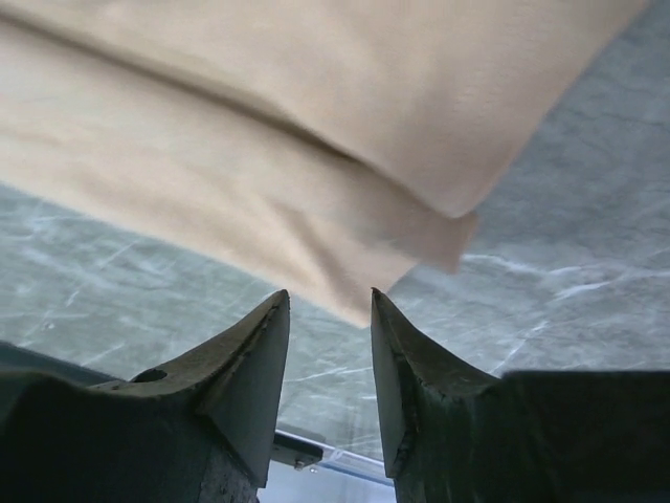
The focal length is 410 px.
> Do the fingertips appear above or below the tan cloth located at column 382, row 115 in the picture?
Below
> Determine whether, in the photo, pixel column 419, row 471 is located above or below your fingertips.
Below
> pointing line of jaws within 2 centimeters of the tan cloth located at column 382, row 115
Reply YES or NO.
NO
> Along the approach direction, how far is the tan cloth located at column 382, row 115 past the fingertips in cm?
About 3 centimeters
